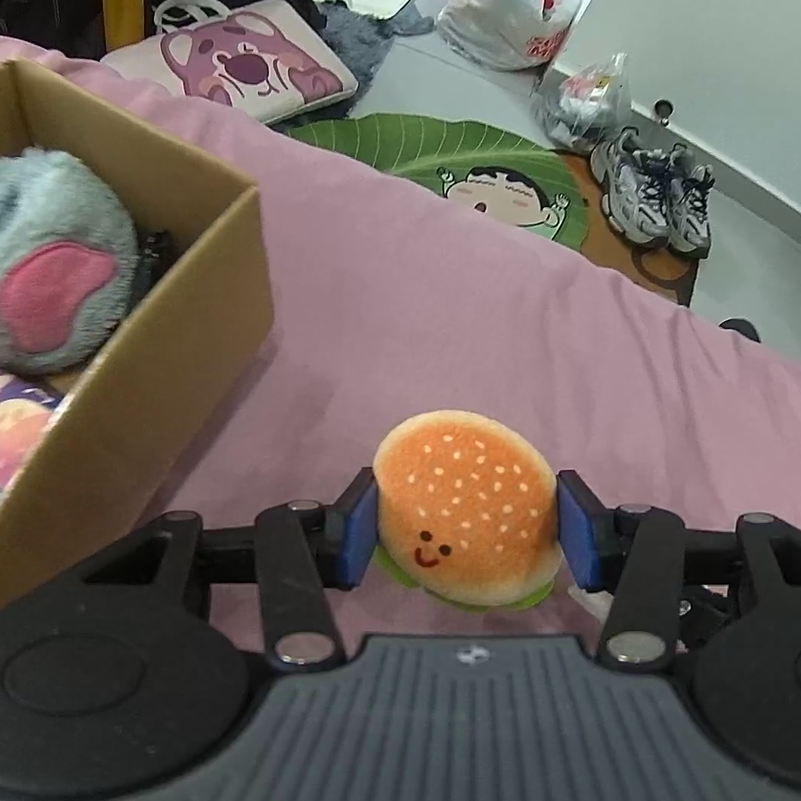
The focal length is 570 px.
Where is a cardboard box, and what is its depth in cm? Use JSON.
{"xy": [183, 346], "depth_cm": 15.0}
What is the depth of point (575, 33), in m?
1.031
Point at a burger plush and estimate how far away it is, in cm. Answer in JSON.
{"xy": [466, 490], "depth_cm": 13.3}
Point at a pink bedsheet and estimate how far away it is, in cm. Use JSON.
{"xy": [411, 302], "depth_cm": 26.6}
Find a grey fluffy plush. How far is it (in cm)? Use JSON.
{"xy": [23, 203], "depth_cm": 14.3}
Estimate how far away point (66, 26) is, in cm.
68.0
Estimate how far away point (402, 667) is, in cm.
5.7
